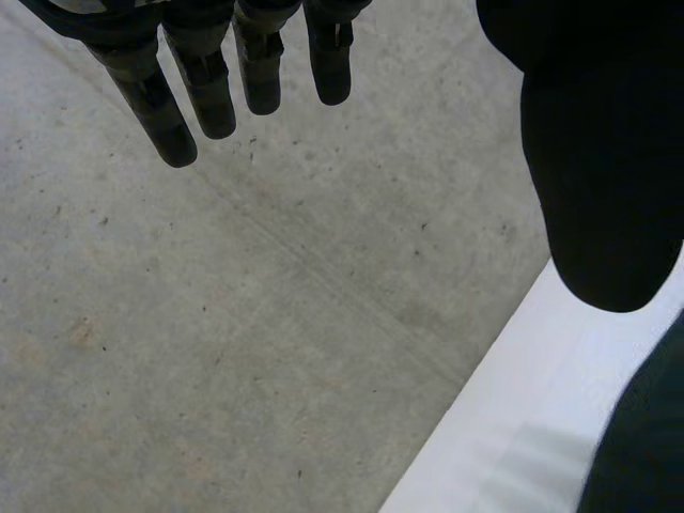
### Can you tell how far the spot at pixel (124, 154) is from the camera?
55 cm.

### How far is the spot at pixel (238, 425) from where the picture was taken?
50 cm.

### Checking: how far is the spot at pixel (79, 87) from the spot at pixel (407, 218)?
48 cm.

